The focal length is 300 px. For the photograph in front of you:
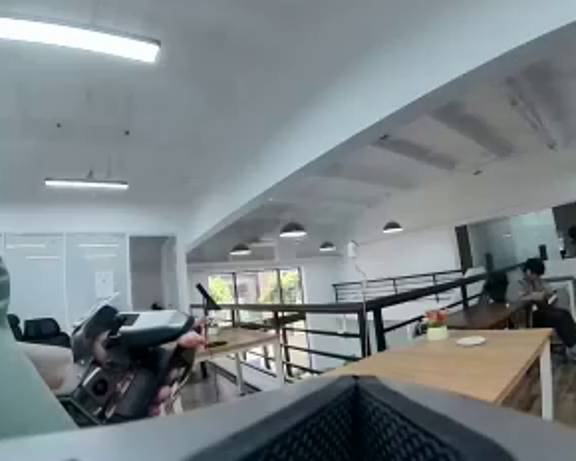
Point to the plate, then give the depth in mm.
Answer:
(471, 340), 1323 mm

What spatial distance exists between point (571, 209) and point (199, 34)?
8143mm

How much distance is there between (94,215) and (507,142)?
826.1cm

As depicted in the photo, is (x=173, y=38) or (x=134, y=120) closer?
(x=173, y=38)

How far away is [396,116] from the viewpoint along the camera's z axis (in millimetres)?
1691

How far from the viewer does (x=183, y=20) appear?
102.19 inches

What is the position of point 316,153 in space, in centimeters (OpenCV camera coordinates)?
(21.5, -60.6, 233.5)

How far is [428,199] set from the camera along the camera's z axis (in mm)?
7434

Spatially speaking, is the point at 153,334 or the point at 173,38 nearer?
the point at 153,334

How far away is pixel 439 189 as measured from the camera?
7.277 meters

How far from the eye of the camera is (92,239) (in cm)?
512.1

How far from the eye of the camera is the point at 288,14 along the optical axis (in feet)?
8.344

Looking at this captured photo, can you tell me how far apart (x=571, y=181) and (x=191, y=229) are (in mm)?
7926

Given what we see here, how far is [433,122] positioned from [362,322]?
432.6 cm

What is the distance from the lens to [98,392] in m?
0.280

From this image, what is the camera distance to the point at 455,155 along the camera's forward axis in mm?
6202

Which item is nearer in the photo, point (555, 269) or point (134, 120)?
point (555, 269)

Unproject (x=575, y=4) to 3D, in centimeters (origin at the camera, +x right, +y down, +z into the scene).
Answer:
(116.8, -101.8, 72.9)
